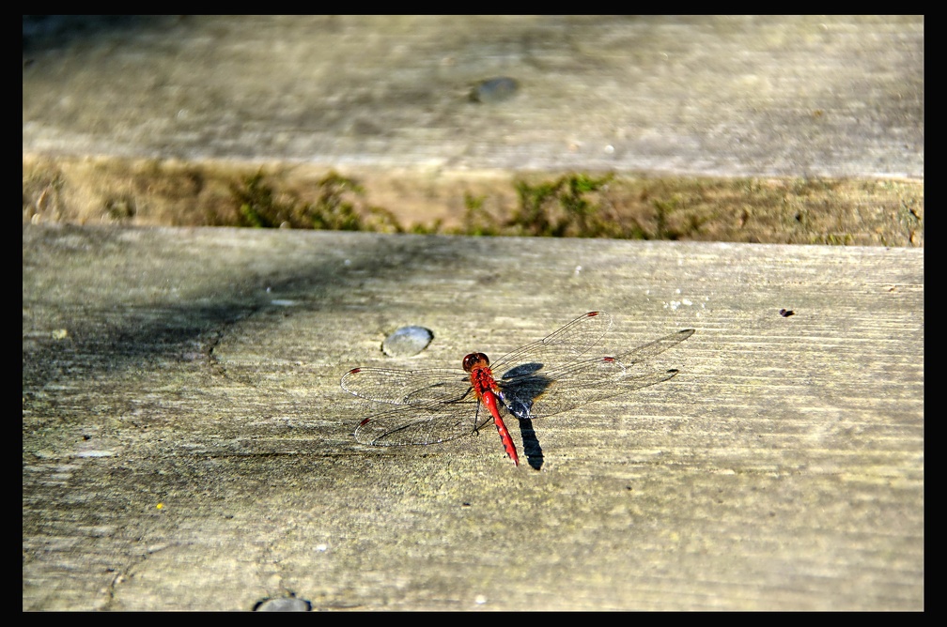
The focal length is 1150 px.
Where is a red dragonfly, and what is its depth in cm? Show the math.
Location: (503, 393)
Edge pixels: (355, 430), (693, 331)
Apparent size = sqrt((693 - 355)^2 + (430 - 331)^2) = 352 px
Actual size ≈ 6.4 cm
Distance = focal length * actual size / apparent size = 1150 * 6.4 / 352 = 20.9 cm
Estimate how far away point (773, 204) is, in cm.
22.8
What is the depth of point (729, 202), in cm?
23.0
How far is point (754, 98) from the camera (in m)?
0.255
